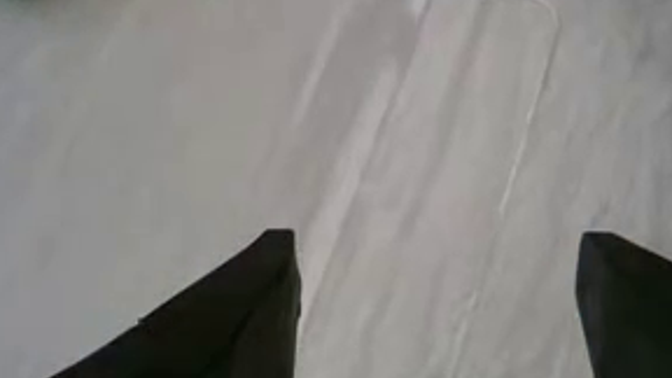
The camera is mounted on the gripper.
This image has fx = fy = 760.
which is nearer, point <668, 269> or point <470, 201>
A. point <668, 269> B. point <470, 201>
A
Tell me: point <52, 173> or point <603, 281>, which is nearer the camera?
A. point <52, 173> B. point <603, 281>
B
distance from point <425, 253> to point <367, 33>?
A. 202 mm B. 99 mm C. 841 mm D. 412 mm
B
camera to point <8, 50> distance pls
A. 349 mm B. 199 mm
A
